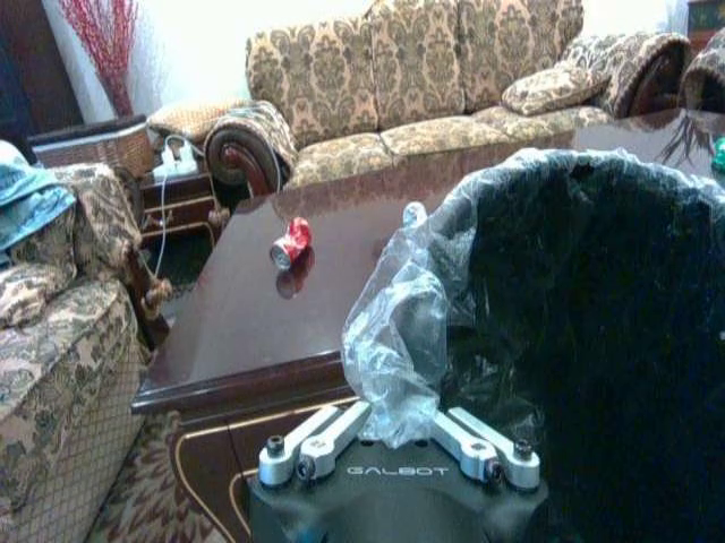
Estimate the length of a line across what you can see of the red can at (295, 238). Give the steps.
True size: about 12.1 cm
Edges: (274, 262), (308, 224)
Size in the image = sqrt((308 - 274)^2 + (262 - 224)^2) = 51 px
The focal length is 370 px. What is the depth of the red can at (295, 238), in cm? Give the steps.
Distance from the camera = focal length * true size / size in the image = 370 * 12.1 / 51 = 87.8 cm
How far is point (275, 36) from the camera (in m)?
2.046
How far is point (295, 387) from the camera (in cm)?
62.6
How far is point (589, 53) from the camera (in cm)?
192.3
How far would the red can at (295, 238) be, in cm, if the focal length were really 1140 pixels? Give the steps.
Distance from the camera = focal length * true size / size in the image = 1140 * 12.1 / 51 = 270.5 cm
